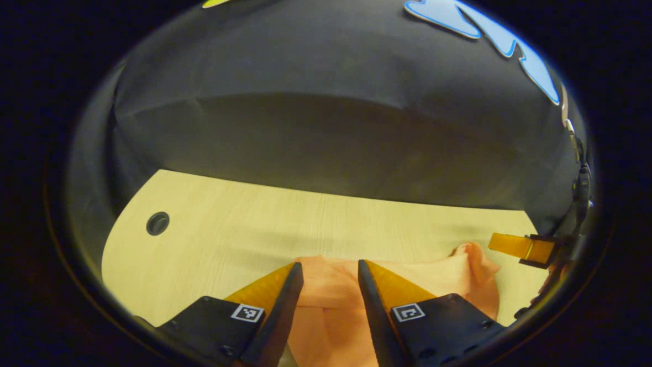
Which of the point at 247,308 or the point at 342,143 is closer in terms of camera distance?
the point at 247,308

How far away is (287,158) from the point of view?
0.815ft

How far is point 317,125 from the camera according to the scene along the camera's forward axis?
20.8 centimetres

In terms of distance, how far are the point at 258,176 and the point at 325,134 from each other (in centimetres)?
13.9

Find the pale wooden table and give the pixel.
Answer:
(226, 237)

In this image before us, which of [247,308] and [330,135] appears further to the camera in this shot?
[330,135]

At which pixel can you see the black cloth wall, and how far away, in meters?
(331, 138), 0.220 meters

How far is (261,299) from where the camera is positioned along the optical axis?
2.94 inches

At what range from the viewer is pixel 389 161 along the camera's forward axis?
0.237m

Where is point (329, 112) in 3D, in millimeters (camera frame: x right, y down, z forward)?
(3, -95, 194)

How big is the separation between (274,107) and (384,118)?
0.134 m

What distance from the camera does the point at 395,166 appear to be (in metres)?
0.243

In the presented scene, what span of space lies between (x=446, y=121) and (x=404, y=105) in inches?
2.59

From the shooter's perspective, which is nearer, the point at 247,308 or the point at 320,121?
the point at 247,308

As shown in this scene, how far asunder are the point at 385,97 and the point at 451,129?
107mm

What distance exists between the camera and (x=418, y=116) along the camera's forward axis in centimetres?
18.3

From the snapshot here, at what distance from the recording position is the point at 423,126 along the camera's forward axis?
192mm

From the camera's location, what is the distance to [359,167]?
9.88 inches

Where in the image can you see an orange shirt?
(331, 309)

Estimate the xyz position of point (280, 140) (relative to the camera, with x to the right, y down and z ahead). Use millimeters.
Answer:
(-62, -67, 227)
